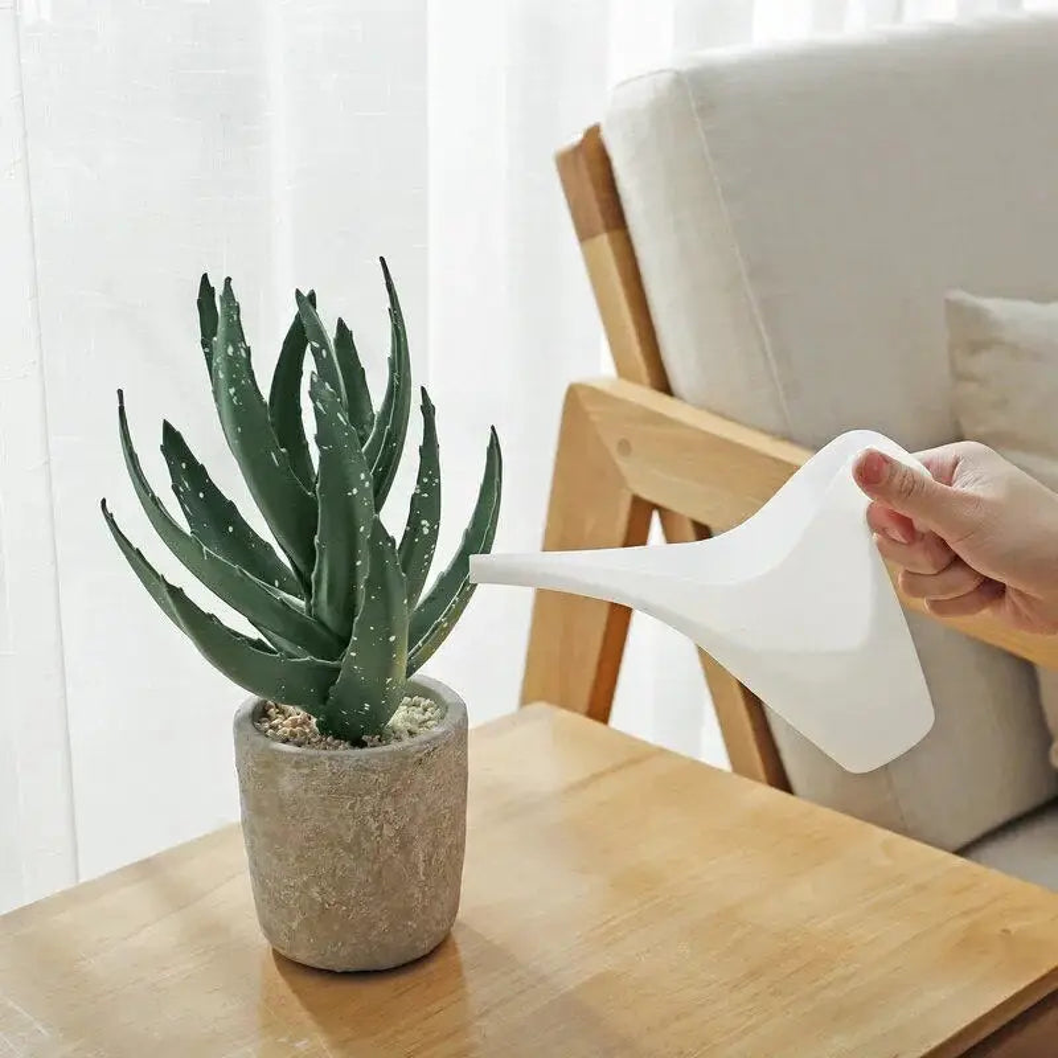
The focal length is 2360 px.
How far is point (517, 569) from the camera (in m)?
0.996
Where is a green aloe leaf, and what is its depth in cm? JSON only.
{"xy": [258, 441], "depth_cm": 102.1}
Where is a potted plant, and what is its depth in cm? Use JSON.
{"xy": [329, 638], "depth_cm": 104.3}
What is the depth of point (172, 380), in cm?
136.0
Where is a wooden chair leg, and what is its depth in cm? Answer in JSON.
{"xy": [578, 619], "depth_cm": 144.1}
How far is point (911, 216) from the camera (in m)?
1.369
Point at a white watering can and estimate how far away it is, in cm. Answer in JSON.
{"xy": [779, 609], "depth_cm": 101.9}
